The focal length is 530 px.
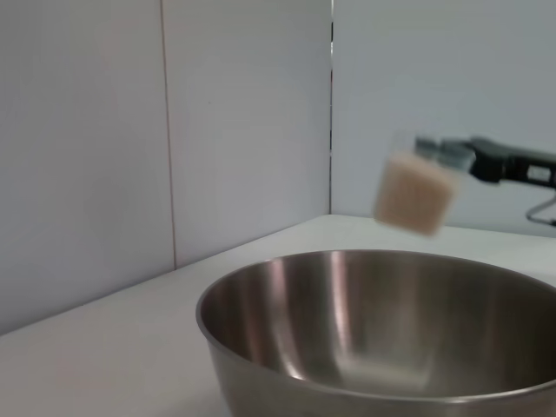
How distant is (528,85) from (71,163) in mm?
629

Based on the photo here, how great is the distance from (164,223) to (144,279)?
71 mm

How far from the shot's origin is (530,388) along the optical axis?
0.700 ft

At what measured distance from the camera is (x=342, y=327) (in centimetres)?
41.0

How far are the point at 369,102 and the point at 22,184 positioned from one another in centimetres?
59.5

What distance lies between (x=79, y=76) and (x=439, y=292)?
0.393 meters

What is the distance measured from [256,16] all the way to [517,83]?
1.273 ft

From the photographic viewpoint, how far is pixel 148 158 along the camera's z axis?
615mm

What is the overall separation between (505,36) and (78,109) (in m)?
0.600

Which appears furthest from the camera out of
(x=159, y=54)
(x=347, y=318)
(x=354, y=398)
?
(x=159, y=54)

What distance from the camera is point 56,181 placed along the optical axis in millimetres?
525

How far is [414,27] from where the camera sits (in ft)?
2.764

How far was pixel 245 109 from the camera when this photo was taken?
75.0 cm

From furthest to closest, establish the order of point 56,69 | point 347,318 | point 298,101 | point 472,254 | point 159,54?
point 298,101, point 472,254, point 159,54, point 56,69, point 347,318

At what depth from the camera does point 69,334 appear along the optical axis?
0.491m

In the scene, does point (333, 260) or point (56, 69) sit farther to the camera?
point (56, 69)

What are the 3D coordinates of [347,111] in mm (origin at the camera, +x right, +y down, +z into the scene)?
(132, -175, 935)

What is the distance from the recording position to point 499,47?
0.779 metres

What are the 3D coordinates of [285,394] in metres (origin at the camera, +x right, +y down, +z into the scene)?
(0.006, 0.078, 0.226)

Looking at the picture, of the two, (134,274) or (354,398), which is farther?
(134,274)

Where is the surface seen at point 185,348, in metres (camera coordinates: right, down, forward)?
(-0.074, 0.118, 0.455)

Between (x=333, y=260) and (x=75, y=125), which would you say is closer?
(x=333, y=260)

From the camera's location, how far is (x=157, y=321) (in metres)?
0.516
